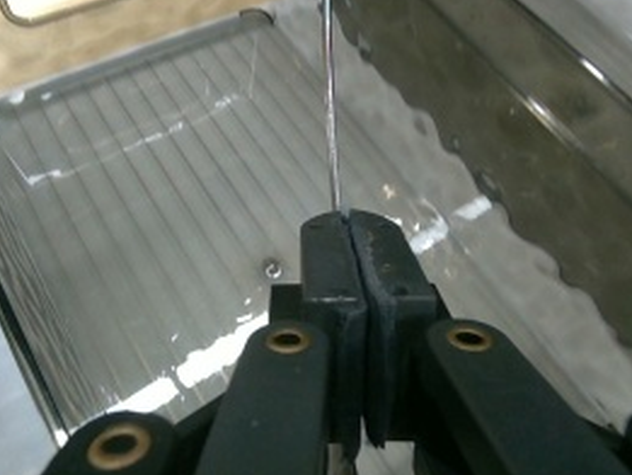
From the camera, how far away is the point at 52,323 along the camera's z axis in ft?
0.59

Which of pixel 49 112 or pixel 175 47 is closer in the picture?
pixel 49 112

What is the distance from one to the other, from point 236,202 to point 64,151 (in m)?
0.07

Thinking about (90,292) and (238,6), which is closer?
(90,292)

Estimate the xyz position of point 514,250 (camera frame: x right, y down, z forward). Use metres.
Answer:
(0.077, 0.005, 0.207)

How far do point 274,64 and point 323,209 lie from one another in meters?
0.08

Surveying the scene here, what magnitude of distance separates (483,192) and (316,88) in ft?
0.31

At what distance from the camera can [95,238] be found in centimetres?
19.9

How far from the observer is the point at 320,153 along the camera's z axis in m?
0.23

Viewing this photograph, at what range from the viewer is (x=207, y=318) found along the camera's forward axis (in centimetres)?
19.1

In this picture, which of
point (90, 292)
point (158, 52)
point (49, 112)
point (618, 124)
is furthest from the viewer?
point (158, 52)

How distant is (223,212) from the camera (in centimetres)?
21.2

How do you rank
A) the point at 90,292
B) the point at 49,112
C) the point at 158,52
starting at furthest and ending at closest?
the point at 158,52 > the point at 49,112 > the point at 90,292

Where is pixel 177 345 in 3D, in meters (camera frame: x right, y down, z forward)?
(-0.049, 0.038, 0.186)

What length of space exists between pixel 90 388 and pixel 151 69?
14.5 centimetres

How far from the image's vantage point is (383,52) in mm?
215

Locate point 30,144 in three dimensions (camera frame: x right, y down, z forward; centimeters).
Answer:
(-11.9, -3.9, 21.3)

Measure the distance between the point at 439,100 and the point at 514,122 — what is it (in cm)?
3.6

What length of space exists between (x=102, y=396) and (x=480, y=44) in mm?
181

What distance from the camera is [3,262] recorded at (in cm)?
12.9

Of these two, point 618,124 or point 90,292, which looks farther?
point 90,292

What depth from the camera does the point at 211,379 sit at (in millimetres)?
182

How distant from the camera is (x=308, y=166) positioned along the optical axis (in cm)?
22.9
